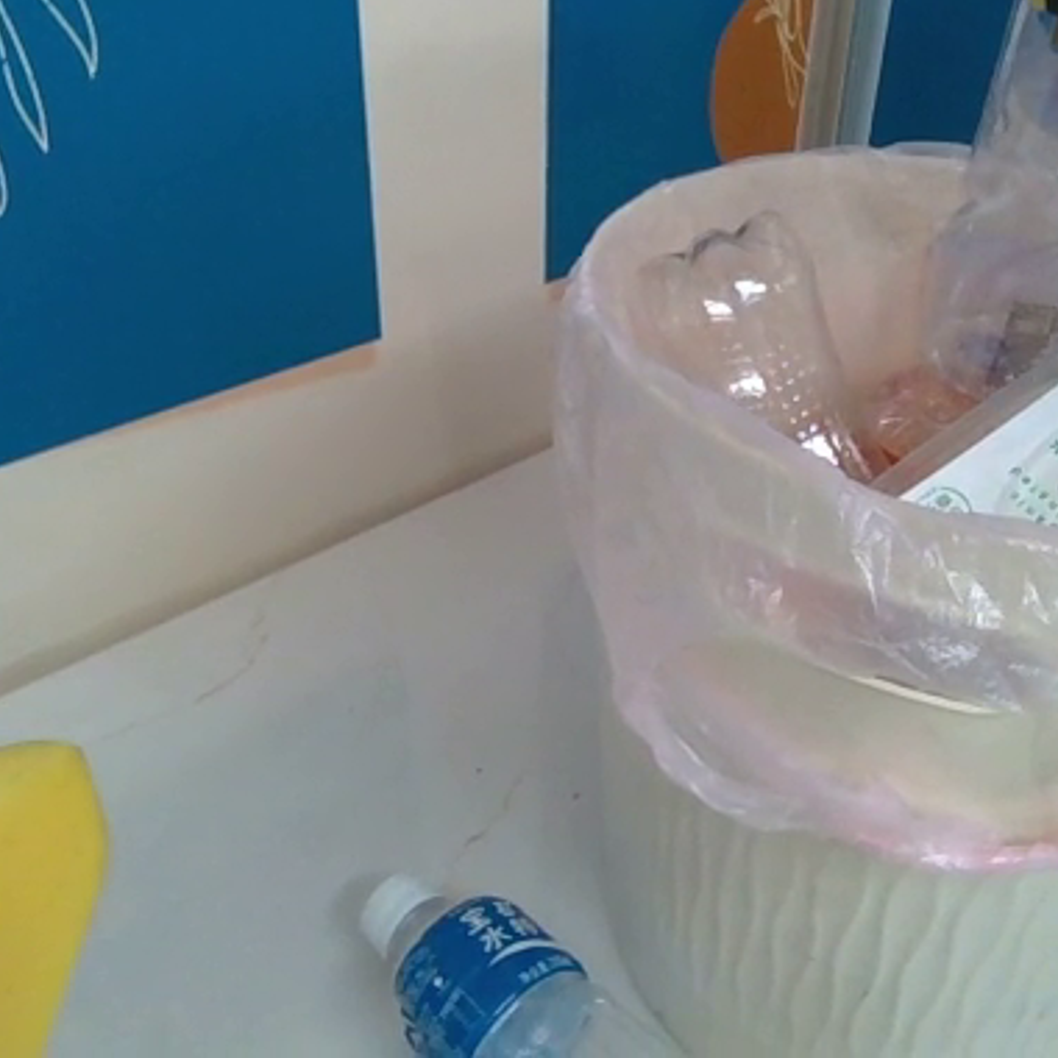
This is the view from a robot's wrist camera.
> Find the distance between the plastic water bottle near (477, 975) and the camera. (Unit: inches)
Roughly 15.2 in
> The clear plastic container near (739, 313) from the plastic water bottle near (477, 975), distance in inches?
Roughly 10.0 in
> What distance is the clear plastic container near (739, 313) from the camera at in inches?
Roughly 15.6 in
